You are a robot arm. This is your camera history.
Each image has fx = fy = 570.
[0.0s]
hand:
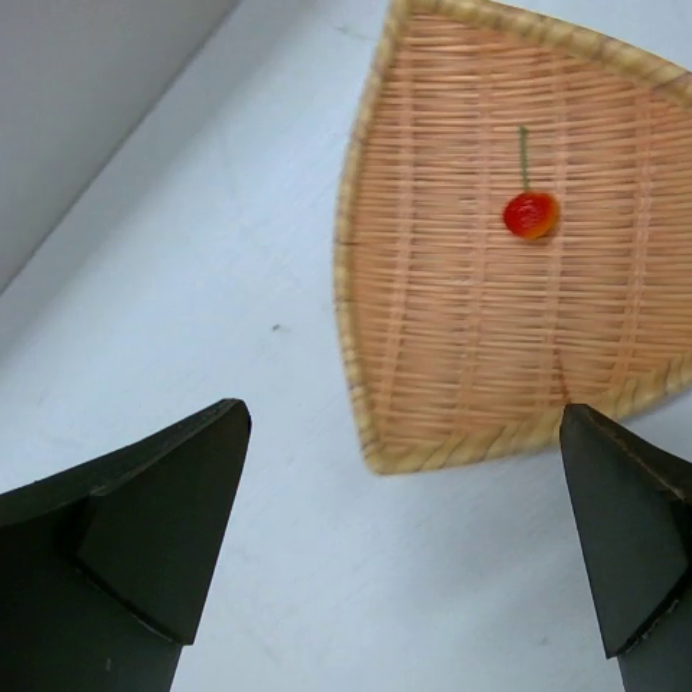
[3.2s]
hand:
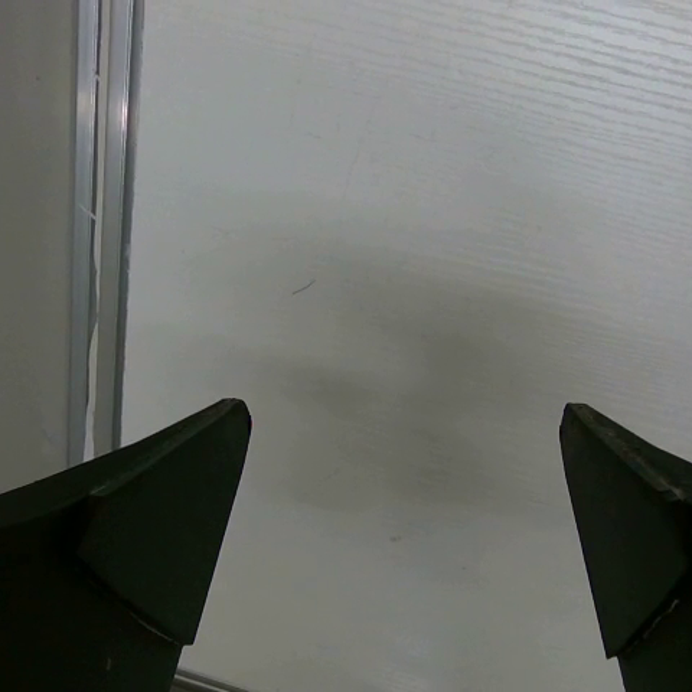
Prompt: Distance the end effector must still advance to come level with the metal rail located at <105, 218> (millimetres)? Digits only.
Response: 135

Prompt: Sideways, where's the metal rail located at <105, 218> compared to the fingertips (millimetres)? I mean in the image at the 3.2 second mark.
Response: 146 to the left

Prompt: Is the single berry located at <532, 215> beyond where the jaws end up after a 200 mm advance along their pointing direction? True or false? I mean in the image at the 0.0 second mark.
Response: False.

